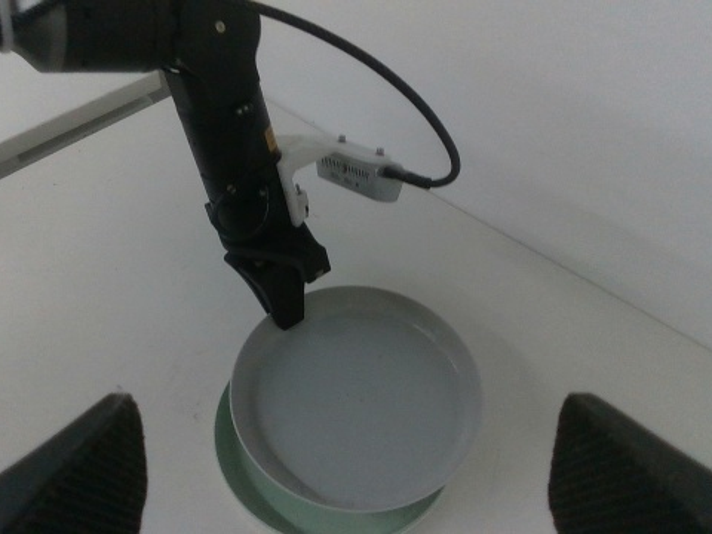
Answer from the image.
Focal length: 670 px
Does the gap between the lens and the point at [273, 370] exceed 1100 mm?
Nope
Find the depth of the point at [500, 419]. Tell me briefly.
Somewhere near 558 mm.
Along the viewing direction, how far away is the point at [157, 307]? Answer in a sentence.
The depth is 604 mm.
